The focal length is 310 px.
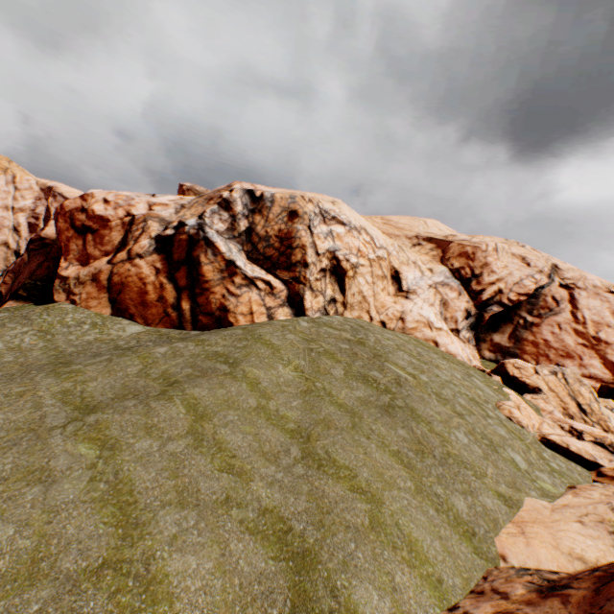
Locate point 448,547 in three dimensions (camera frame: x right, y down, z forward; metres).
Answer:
(4.36, 7.40, 9.45)

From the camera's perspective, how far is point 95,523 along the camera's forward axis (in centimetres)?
757

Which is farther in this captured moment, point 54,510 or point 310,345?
point 310,345

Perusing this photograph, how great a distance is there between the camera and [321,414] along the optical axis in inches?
535

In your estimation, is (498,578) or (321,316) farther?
(321,316)

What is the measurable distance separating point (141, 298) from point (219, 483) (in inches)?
791

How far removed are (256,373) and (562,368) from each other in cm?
2865

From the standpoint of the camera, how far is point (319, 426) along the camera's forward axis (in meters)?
12.8

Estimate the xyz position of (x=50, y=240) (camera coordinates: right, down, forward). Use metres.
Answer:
(-28.21, -7.33, 33.75)

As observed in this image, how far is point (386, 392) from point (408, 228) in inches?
1417

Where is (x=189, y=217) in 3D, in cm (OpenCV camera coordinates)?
(-1028, -784, 2684)

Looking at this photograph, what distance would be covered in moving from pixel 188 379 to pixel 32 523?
25.0 ft

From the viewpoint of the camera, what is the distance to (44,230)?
34.2 metres

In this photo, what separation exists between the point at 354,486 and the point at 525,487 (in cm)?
875

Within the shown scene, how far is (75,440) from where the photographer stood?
10.1 metres

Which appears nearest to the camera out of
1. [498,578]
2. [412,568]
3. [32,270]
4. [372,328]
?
[412,568]

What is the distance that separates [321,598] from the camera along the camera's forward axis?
688 cm

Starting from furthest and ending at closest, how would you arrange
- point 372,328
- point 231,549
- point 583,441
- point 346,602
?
point 372,328 > point 583,441 > point 231,549 > point 346,602

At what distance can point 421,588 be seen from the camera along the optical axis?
25.6ft

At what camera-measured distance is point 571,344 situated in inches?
1409

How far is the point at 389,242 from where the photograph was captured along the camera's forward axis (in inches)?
1353

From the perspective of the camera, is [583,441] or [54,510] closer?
[54,510]

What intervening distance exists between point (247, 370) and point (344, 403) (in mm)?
5202
